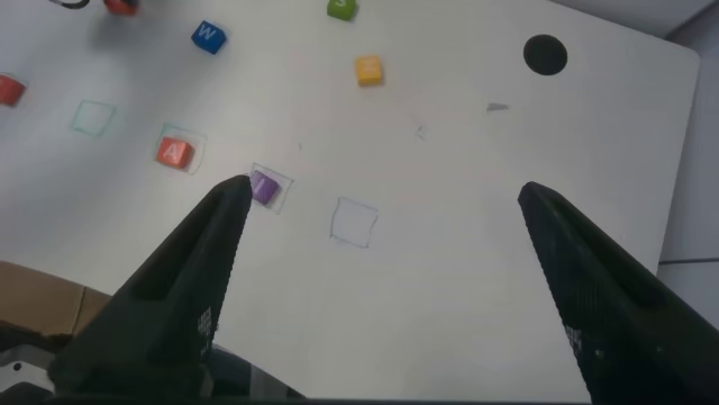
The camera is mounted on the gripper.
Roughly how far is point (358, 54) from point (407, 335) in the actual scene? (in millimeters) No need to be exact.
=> I'd say 351 millimeters.
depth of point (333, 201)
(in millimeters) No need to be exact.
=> That's 436 millimeters.
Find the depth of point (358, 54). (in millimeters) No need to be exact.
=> Maybe 470 millimeters.
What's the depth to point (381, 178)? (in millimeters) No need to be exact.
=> It's 443 millimeters away.
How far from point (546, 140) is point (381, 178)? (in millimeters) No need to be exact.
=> Best guess: 216 millimeters.
